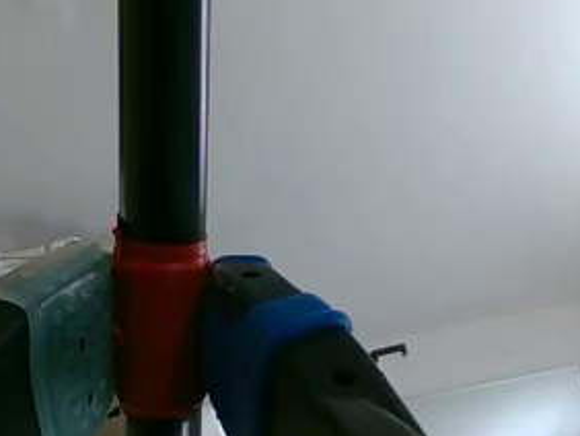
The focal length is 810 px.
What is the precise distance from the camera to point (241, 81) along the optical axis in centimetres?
155.0

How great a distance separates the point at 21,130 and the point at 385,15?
72.4 cm

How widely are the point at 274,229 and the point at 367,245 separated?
0.820 ft

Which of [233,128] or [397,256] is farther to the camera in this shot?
[397,256]

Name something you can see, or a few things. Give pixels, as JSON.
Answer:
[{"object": "rod", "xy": [163, 17]}]

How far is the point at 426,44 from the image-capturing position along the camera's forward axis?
5.052ft

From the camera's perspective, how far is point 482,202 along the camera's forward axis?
194.3cm

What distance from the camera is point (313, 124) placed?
5.469 ft

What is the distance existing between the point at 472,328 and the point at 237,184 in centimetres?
97.1

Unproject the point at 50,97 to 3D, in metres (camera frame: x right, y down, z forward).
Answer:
(-0.451, -0.226, 1.499)

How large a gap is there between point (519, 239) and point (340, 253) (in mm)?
459

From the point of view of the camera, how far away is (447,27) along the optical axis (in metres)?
1.515

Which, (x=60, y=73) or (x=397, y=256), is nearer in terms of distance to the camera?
(x=60, y=73)

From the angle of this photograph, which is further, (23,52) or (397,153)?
(397,153)

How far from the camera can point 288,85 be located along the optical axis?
1571 mm

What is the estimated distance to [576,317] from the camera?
2350 mm

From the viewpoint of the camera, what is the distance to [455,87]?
163.6 cm

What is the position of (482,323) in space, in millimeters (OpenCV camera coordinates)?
(558, 311, 2381)
